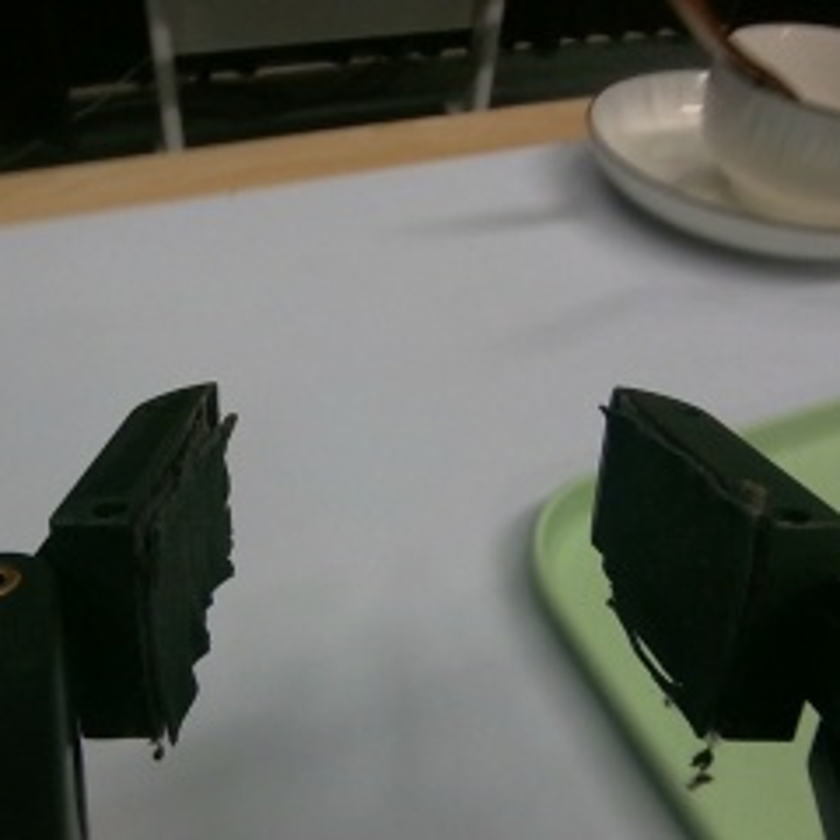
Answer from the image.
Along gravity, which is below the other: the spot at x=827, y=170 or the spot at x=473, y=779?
spot at x=473, y=779

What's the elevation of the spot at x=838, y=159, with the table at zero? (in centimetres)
5.3

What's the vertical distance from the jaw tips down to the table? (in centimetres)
10.1

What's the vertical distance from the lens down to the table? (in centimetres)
18.4

